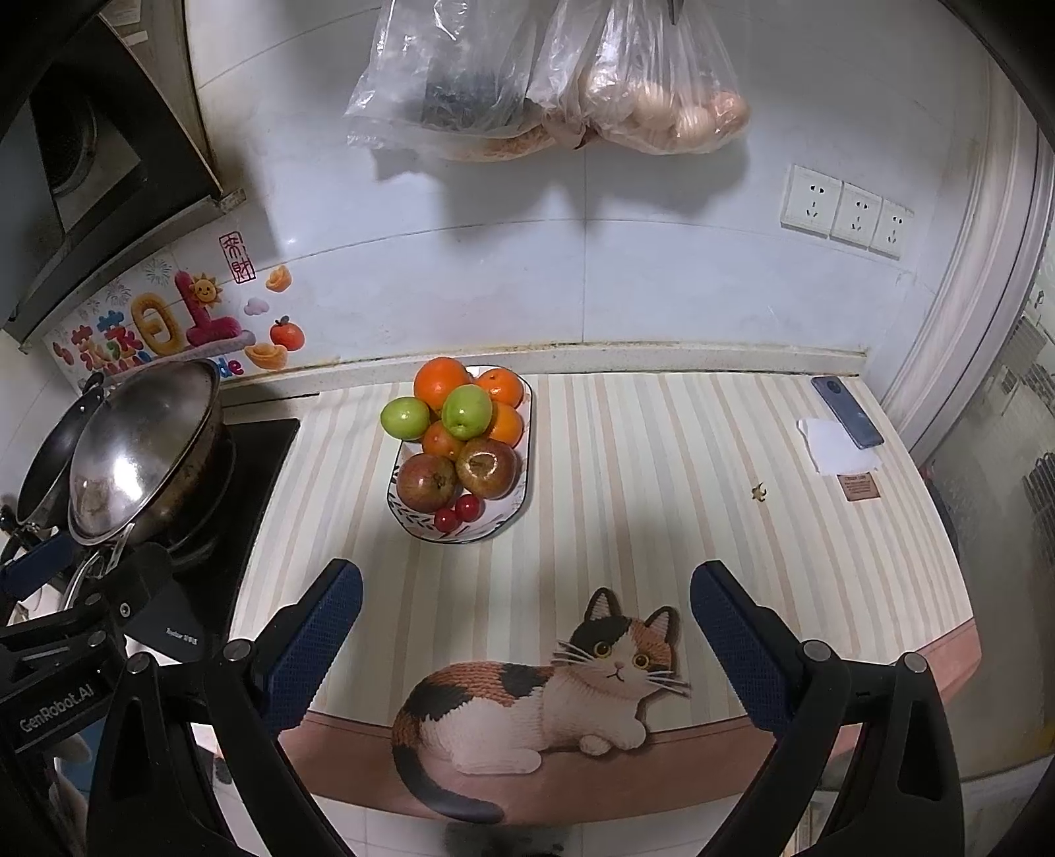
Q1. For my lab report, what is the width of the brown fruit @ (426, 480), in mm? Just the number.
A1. 64

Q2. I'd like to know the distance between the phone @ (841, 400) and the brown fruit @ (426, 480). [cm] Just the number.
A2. 63.9

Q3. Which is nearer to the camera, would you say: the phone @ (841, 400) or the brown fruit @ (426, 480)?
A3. brown fruit

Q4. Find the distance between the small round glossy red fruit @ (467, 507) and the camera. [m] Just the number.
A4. 0.418

